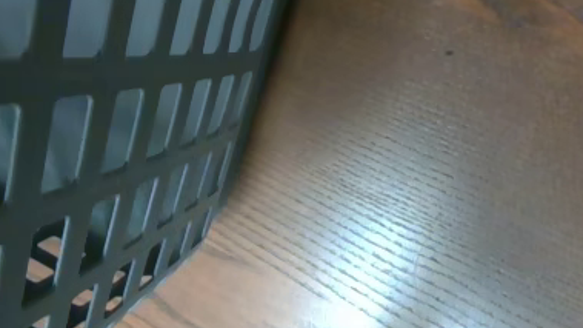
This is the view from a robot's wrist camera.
### depth of pixel (36, 151)
Use centimeters. Roughly is fine.
12 centimeters

### What's the camera depth reading for pixel (488, 142), in centimeters? Roughly is fine.
25 centimeters

### How much distance separates the camera from pixel (480, 88), in centimeters? Roughly is fine.
25 centimeters

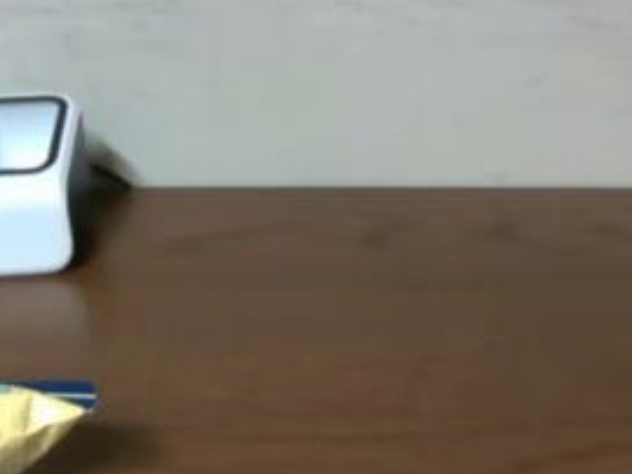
### depth of pixel (616, 348)
Use centimeters. Roughly is fine.
40 centimeters

### What's the camera depth reading for pixel (503, 371), in centimeters? Roughly is fine.
39 centimeters

### How much distance separates the camera from pixel (193, 109), in centimeters? Roughly is fine.
59 centimeters

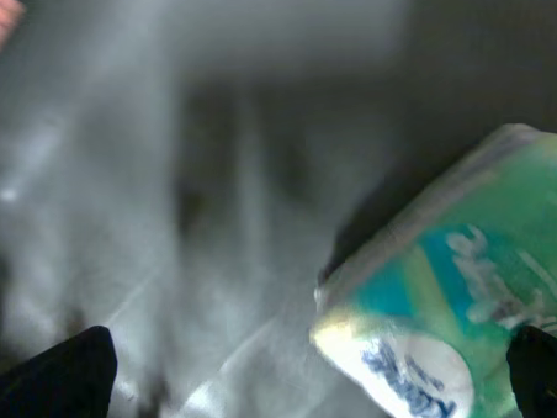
### depth of pixel (529, 22)
Use centimeters. Roughly is fine.
10 centimeters

### What's the camera depth reading for pixel (508, 260), in centimeters? Roughly is fine.
8 centimeters

### How much distance separates the camera from pixel (123, 254), in centimeters? Roughly is fine.
13 centimeters

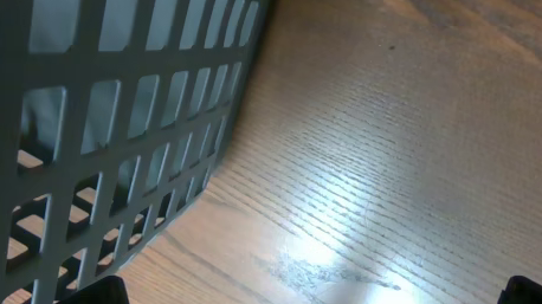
### depth of pixel (367, 17)
Use centimeters. Roughly is fine.
25 centimeters

### What's the camera depth reading for pixel (60, 196), in centimeters? Roughly is fine.
13 centimeters

### How much distance separates the camera from pixel (126, 148), in centimeters? Roughly is fine.
16 centimeters

